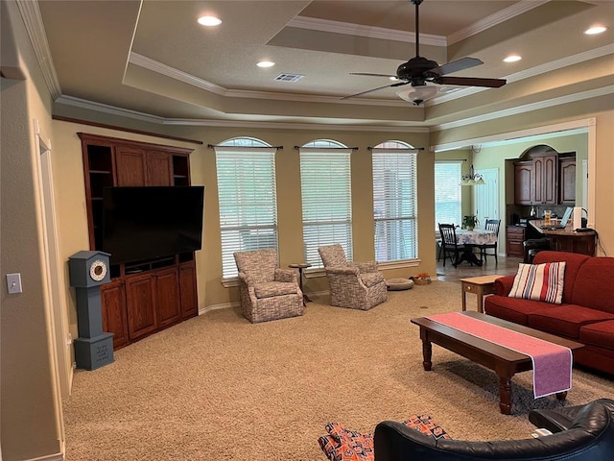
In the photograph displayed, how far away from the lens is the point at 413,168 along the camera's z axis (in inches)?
317

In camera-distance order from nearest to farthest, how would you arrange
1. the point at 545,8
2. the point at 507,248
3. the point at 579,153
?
1. the point at 545,8
2. the point at 579,153
3. the point at 507,248

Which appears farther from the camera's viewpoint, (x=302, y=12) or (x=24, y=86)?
(x=302, y=12)

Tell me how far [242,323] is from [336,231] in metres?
2.46

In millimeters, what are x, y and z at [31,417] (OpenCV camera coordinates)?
(-1703, 1152, 2729)

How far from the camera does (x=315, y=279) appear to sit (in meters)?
7.29

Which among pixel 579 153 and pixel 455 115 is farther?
pixel 579 153

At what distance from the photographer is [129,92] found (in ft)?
15.3

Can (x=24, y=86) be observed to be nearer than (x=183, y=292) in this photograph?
Yes

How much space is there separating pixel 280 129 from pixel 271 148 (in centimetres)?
36

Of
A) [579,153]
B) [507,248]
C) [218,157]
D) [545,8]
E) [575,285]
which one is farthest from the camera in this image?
[507,248]

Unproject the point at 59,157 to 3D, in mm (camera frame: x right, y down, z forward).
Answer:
(-2400, -710, 4277)

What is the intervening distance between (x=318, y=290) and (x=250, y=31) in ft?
14.9

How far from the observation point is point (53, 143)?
4.18 m

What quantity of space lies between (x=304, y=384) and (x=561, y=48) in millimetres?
4038

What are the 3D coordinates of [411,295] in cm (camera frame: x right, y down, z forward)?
(168, 104, 711)

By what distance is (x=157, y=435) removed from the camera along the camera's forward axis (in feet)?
10.2

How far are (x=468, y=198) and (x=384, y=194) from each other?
503cm

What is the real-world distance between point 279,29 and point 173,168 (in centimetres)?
284

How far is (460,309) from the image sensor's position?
6195 millimetres

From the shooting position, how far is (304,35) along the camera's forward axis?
4230mm

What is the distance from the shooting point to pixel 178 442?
9.88 ft

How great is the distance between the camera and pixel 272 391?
376 cm
